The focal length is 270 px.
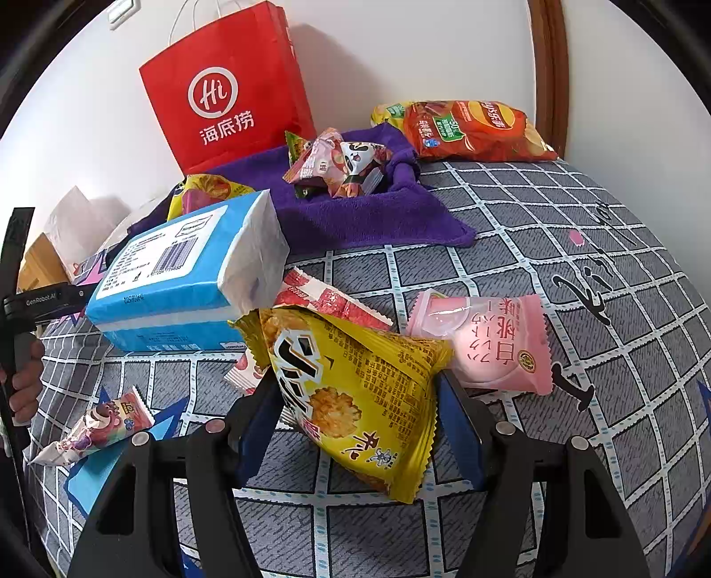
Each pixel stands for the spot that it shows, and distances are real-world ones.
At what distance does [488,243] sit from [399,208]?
6.7 cm

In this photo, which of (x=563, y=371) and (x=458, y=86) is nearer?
(x=563, y=371)

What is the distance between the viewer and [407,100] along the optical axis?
1.282 feet

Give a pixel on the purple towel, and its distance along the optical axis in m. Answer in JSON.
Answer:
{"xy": [355, 213], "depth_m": 0.177}

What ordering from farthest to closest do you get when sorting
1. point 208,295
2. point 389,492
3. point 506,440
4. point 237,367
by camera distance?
point 237,367
point 208,295
point 389,492
point 506,440

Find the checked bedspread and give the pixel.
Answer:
[533, 488]

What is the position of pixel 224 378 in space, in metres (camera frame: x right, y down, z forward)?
(-0.077, 0.043, 0.136)

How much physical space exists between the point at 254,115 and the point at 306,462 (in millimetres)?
409

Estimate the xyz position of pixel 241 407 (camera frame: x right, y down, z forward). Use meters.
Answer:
(-0.040, 0.035, 0.081)

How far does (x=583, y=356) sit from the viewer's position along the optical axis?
4.14 inches

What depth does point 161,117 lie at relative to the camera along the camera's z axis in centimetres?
26.6

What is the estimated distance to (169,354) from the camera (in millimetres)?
150

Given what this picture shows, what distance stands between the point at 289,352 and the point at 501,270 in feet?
0.442

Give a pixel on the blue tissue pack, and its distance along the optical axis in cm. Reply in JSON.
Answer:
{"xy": [177, 275], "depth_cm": 11.6}

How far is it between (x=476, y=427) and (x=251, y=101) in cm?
42.5

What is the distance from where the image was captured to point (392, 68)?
1.129 ft

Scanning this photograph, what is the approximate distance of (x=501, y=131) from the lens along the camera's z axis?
0.819 ft

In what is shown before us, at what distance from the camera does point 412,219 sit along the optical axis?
6.96 inches

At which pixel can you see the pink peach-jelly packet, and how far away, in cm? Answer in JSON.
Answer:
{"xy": [488, 346], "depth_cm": 10.6}

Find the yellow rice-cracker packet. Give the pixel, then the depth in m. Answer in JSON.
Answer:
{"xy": [355, 351], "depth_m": 0.092}

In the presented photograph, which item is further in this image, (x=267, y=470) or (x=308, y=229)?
(x=308, y=229)

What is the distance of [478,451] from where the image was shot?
6.4 centimetres
